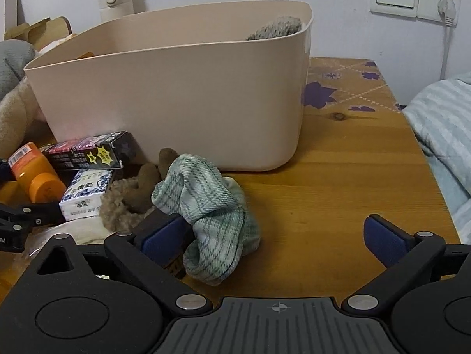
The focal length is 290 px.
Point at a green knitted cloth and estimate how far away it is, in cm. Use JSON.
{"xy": [210, 200], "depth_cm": 13.6}
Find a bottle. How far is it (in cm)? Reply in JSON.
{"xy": [32, 171], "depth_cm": 18.2}
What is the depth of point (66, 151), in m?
0.220
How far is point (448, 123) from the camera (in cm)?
30.5
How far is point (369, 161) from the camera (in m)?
0.263
